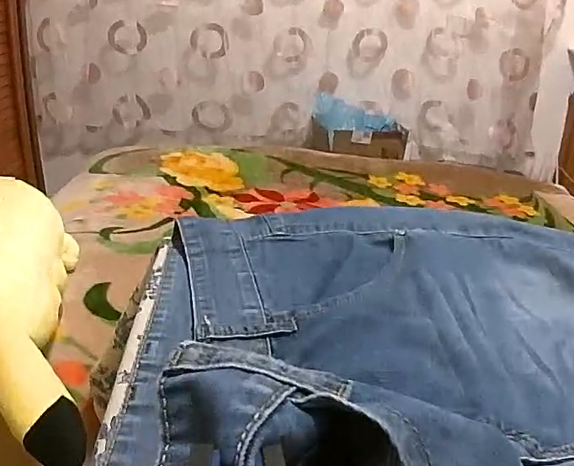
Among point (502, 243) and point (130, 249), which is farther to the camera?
point (130, 249)

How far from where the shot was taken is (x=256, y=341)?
289 millimetres

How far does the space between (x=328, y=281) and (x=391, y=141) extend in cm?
165.5

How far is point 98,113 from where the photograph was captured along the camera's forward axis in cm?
203.0

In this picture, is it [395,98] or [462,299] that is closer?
[462,299]

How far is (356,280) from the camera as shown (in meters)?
0.353

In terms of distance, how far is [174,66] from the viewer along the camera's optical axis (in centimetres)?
197.1

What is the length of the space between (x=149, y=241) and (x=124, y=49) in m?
1.344

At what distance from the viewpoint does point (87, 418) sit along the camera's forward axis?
49.7cm

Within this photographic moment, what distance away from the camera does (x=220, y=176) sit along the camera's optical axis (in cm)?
124.7

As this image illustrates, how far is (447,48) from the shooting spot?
1999mm

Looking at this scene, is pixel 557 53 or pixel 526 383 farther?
pixel 557 53

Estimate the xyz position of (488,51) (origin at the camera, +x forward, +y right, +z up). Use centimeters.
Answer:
(198.5, 84.0, 78.6)

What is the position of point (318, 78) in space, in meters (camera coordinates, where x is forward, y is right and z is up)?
(2.042, 0.133, 0.625)

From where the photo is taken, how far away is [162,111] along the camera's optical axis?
2.048 metres

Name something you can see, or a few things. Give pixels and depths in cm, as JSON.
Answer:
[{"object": "jeans", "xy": [503, 376], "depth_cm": 27.2}]

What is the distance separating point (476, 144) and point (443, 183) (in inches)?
35.31

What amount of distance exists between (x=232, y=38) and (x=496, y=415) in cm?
193.5
